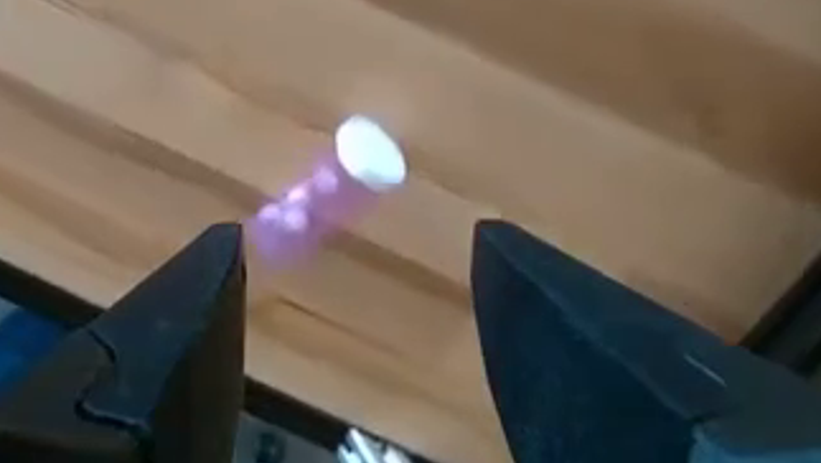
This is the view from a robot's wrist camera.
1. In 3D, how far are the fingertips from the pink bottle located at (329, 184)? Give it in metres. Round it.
0.21
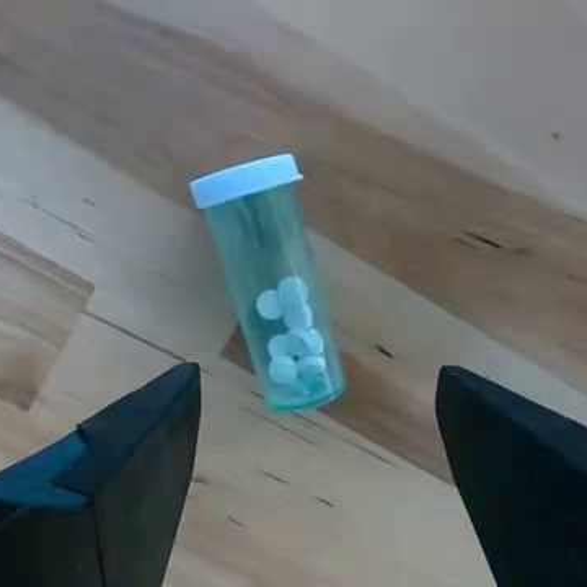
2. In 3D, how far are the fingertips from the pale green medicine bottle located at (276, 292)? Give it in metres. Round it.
0.04
